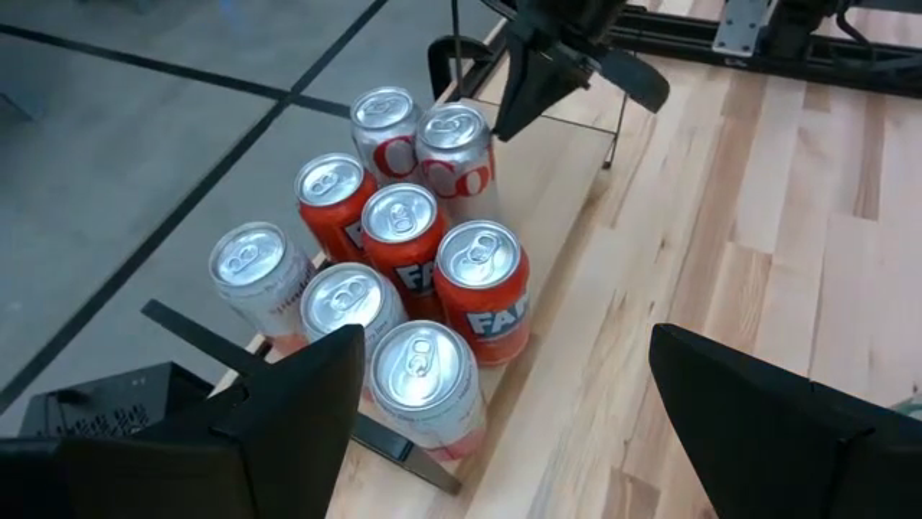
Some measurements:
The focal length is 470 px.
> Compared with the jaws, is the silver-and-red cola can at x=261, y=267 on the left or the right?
left
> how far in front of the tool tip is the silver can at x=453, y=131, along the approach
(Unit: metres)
0.289 metres
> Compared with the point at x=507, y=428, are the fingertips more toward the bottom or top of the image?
top
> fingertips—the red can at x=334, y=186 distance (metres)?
0.284 metres
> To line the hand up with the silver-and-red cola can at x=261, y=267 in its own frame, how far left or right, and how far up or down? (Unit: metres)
0.152 metres left, 0.057 metres down
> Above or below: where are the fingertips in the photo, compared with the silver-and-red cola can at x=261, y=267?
below
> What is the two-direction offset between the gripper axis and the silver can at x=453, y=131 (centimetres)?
2.1 centimetres left, 2.7 centimetres up
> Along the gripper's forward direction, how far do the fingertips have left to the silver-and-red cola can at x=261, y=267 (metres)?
0.205 metres
